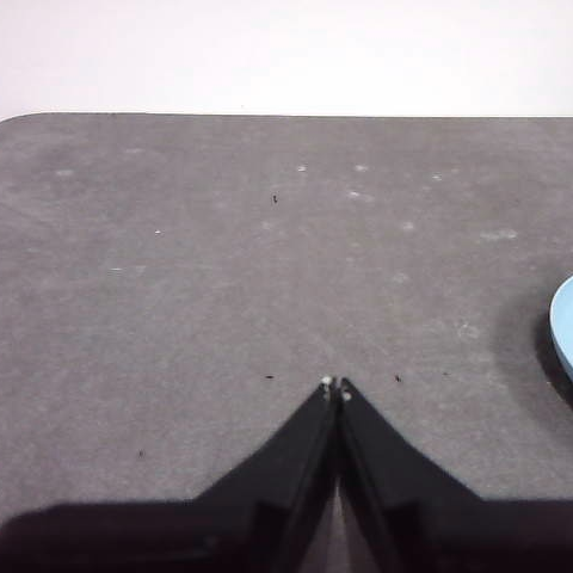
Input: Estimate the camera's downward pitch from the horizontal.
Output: 33°
